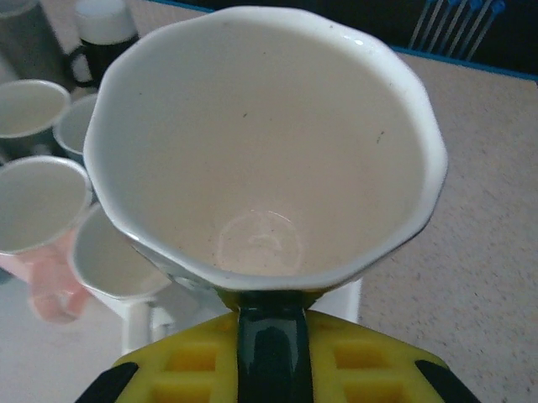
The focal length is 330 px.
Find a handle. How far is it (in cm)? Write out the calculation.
Location: (273, 352)
Edges: (237, 353), (308, 351)
Apparent span = sqrt((308 - 237)^2 + (353 - 351)^2) = 71 px
True span: about 1.5 cm
Depth = focal length * true span / apparent span = 330 * 1.5 / 71 = 7.0 cm
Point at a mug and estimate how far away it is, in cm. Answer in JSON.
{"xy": [45, 191], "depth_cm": 25.1}
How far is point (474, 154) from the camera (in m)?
0.452
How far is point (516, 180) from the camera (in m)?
0.427
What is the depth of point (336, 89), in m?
0.100
